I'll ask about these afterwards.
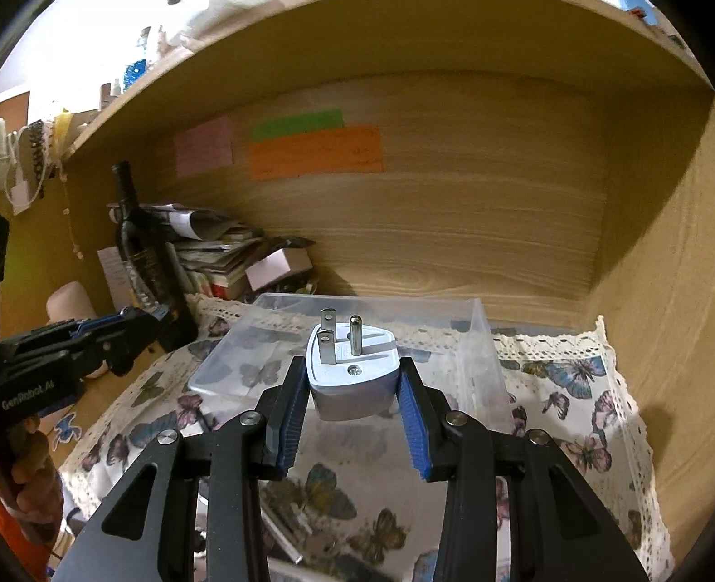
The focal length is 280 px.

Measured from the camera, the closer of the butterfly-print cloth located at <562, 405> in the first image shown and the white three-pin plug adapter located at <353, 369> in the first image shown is the white three-pin plug adapter.
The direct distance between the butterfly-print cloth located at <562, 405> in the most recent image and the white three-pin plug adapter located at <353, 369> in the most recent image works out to 26.1 cm.
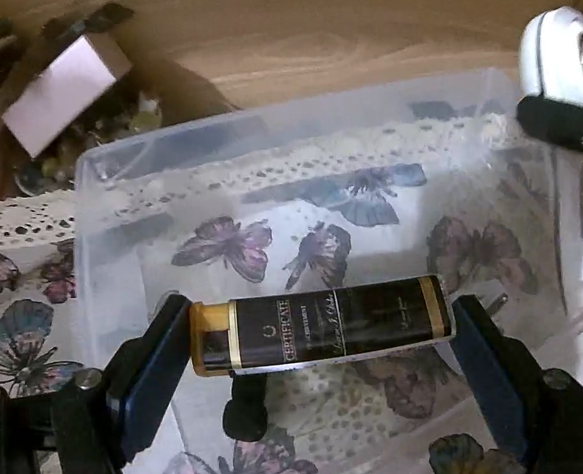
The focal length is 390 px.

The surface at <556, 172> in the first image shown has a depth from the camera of 26.0 cm.
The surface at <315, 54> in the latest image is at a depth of 27.8 cm.
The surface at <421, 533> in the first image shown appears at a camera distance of 14.5 cm.
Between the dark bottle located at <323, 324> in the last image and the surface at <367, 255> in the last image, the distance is 11.3 cm.
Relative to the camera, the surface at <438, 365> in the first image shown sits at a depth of 30.4 cm.
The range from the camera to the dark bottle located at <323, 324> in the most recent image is 10.7 cm.
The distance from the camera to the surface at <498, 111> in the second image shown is 22.1 cm.
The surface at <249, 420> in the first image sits 7.2 cm from the camera.
